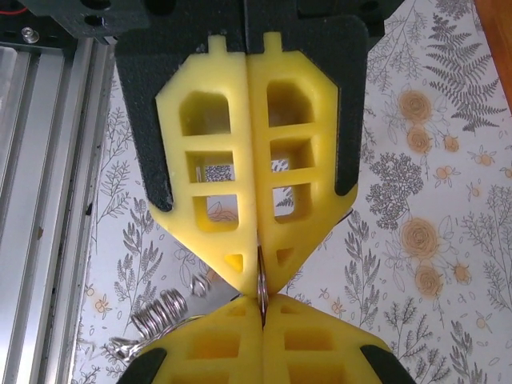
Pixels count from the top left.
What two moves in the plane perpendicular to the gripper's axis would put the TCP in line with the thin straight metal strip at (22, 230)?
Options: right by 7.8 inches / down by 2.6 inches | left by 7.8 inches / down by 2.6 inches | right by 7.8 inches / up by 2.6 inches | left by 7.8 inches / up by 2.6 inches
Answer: left by 7.8 inches / down by 2.6 inches
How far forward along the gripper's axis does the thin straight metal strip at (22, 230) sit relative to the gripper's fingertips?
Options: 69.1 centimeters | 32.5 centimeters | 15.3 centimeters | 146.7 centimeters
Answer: 15.3 centimeters
